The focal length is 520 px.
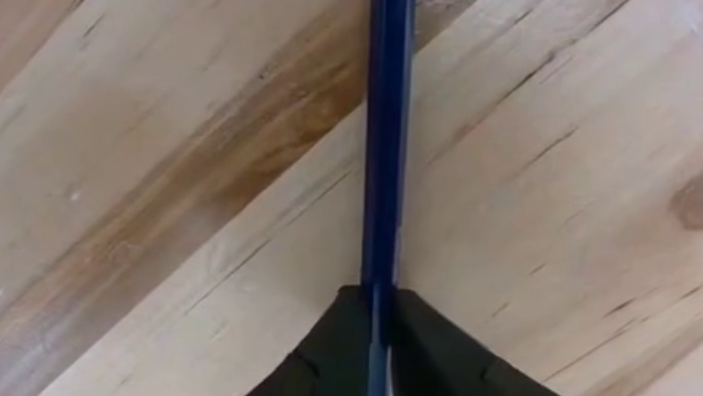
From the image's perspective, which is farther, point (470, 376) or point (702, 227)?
point (702, 227)

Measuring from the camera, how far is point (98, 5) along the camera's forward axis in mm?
85

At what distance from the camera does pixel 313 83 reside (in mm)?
92

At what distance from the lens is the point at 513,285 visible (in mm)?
110

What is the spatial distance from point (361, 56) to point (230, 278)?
50mm

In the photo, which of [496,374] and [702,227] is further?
[702,227]

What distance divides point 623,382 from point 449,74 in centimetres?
8.6

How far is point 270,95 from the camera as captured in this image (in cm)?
9.2

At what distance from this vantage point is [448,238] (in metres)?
0.10

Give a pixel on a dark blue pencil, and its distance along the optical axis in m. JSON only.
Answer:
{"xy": [385, 125], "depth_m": 0.093}

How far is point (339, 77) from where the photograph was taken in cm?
9.2

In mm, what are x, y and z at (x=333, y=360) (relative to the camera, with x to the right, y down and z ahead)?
(-3, 23, 72)

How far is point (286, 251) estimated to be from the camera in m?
0.10

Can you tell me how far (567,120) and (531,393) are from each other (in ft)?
0.18

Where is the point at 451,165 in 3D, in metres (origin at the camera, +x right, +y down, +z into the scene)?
(0.019, -0.006, 0.099)

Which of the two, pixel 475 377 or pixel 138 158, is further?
pixel 138 158

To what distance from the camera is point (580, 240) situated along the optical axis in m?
0.11

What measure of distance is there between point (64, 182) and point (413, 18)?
0.226ft
